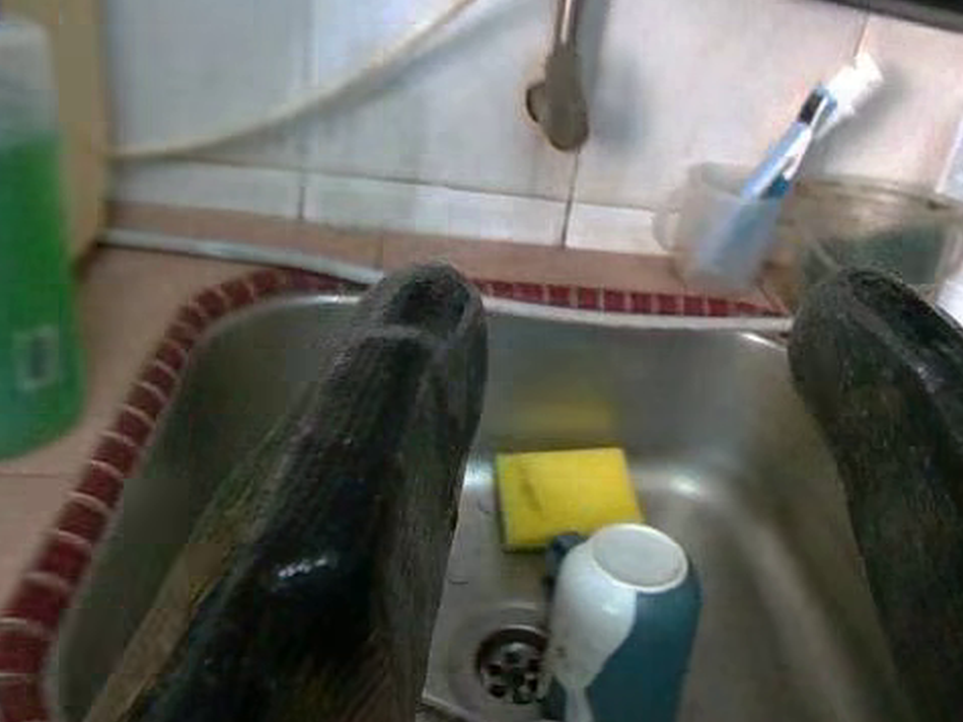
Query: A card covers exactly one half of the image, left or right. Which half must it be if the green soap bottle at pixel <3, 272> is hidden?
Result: Left
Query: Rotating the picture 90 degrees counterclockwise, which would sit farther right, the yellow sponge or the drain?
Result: The drain
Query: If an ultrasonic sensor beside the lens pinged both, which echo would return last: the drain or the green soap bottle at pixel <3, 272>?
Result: The drain
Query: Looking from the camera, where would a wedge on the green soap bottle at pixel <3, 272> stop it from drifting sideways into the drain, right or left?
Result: Right
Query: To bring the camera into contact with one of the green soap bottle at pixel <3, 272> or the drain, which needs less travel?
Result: The green soap bottle
